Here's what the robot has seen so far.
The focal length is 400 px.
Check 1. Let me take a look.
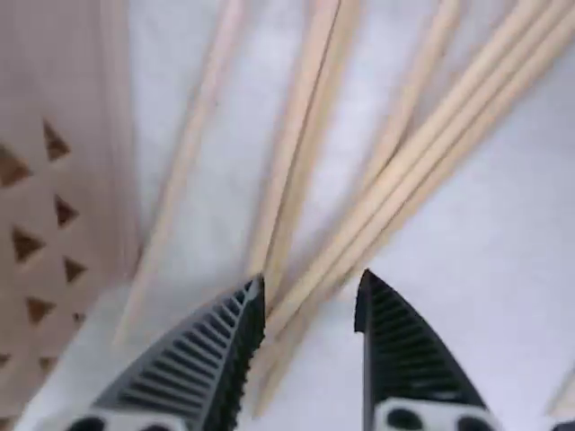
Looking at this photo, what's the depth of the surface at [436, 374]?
Roughly 0.086 m.
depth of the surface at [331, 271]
Roughly 0.149 m.
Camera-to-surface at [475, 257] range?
Roughly 0.149 m.
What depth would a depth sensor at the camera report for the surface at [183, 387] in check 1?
Roughly 0.085 m.
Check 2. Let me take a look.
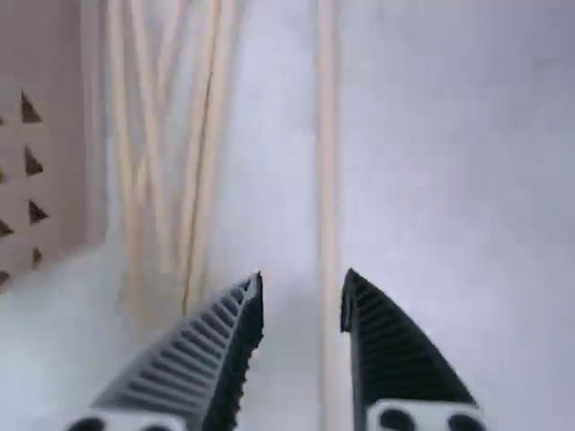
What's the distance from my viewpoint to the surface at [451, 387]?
Roughly 0.083 m.
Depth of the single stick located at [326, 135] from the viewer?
Roughly 0.170 m.
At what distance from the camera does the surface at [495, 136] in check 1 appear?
Roughly 0.132 m.
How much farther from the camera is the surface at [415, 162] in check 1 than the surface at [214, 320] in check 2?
0.027 m.
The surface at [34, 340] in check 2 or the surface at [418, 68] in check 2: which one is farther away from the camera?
The surface at [34, 340] in check 2.
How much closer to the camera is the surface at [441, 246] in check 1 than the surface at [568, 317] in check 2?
0.024 m.
